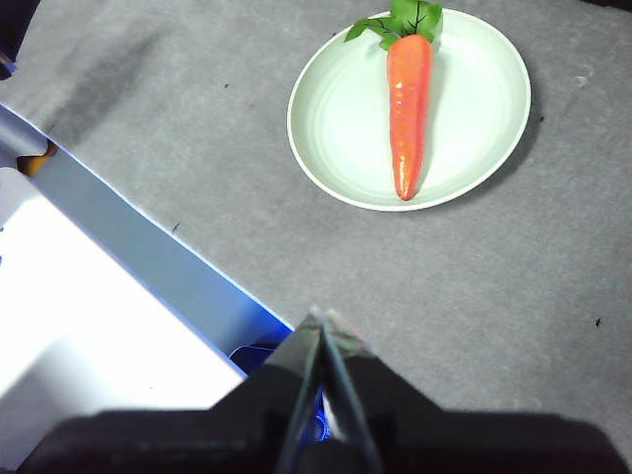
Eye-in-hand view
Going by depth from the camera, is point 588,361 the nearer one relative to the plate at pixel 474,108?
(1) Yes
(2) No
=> 1
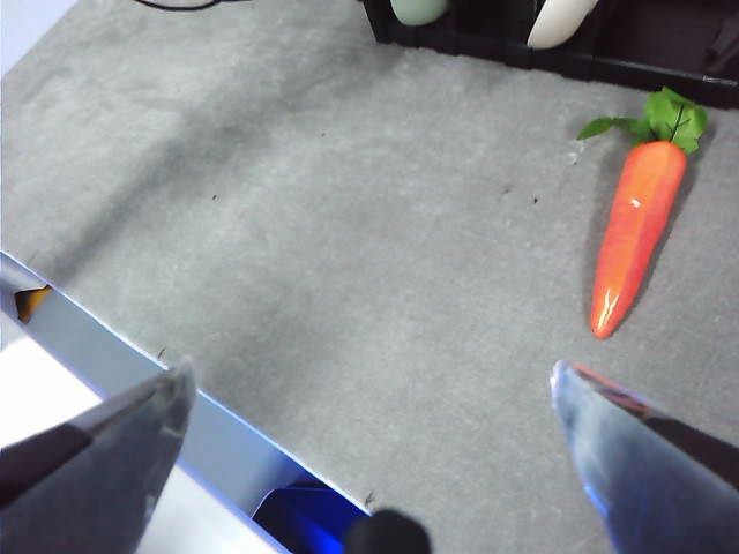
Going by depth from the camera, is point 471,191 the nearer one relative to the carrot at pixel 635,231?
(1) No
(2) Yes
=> 1
